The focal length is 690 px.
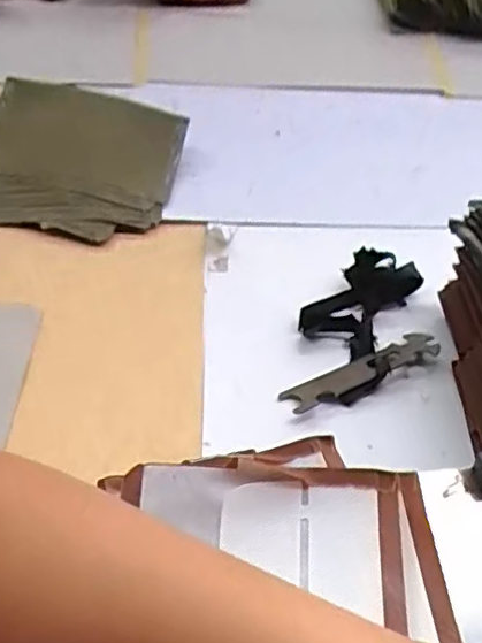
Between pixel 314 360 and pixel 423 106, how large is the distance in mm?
378

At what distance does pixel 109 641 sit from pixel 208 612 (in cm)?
3.6

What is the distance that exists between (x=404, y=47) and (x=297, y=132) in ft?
0.835

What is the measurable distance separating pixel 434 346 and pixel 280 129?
0.323 m

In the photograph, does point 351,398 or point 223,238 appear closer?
point 351,398

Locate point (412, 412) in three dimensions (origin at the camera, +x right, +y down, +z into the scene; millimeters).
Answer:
(133, 71, 525)

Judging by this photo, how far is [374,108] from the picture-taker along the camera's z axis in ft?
2.579

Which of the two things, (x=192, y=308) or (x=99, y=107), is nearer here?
(x=192, y=308)

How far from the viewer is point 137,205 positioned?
684mm

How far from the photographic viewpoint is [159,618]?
217mm

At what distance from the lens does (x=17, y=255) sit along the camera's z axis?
0.667 meters

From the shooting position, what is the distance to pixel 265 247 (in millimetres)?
646

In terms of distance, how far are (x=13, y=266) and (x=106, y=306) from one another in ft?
0.406

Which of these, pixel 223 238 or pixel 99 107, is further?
pixel 99 107

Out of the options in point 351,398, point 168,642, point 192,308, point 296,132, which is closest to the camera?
point 168,642

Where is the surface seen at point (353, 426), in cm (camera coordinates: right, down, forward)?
(8.6, 8.1, 51.8)

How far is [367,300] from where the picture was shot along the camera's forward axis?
1.968 ft

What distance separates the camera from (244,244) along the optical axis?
2.158 ft

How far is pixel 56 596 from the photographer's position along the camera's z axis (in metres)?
0.223

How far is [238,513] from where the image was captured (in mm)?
299

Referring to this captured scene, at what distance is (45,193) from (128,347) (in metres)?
0.207

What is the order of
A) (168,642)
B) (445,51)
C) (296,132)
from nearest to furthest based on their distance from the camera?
1. (168,642)
2. (296,132)
3. (445,51)

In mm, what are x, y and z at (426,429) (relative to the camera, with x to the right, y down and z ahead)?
(143, 84, 522)
